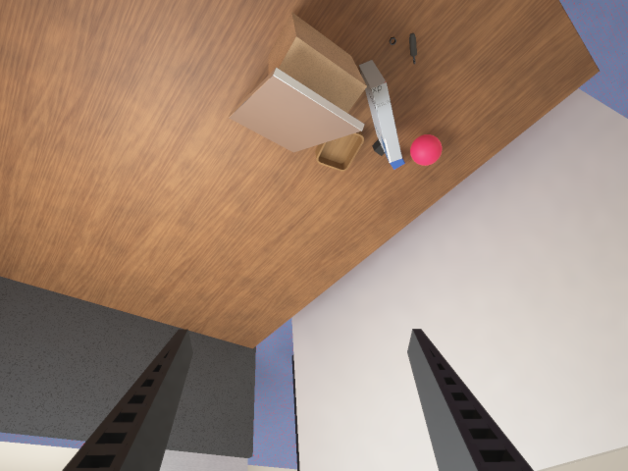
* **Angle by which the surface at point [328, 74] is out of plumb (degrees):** 90
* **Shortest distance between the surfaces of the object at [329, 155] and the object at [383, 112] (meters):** 0.025
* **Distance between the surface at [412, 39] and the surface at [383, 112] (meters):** 0.126
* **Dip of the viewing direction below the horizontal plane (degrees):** 46
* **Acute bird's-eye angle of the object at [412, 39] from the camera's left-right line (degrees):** 74
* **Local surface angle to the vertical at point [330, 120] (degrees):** 42
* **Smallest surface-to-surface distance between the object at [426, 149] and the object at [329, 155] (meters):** 0.092
